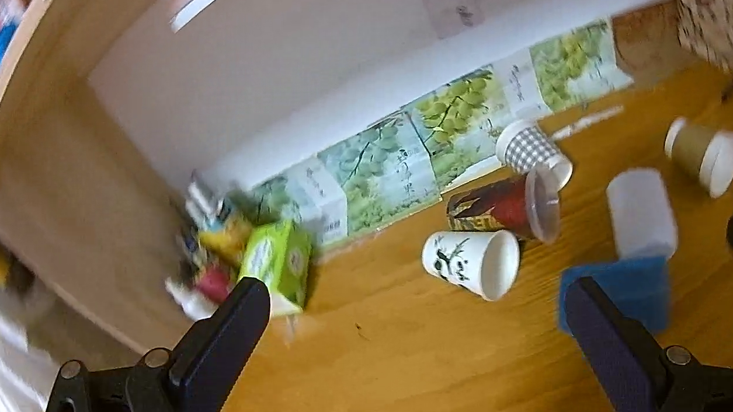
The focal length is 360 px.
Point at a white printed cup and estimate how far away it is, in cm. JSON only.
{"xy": [469, 264], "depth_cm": 32.7}
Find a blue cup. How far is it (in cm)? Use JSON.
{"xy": [626, 289], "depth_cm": 24.1}
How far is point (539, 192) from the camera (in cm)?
35.4
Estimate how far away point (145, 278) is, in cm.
39.4
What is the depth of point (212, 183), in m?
0.54
